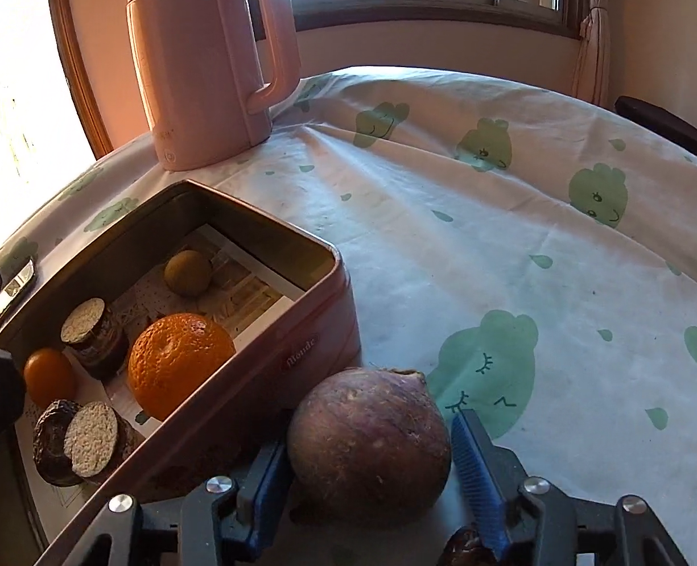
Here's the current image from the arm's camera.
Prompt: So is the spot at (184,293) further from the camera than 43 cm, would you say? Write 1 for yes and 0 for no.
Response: 0

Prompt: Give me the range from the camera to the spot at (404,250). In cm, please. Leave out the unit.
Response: 18.7

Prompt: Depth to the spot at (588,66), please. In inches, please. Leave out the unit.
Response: 53.7

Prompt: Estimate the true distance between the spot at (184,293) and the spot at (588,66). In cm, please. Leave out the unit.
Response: 226.1

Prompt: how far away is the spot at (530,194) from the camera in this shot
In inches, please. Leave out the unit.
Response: 8.3

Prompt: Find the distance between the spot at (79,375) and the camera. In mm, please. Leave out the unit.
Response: 155

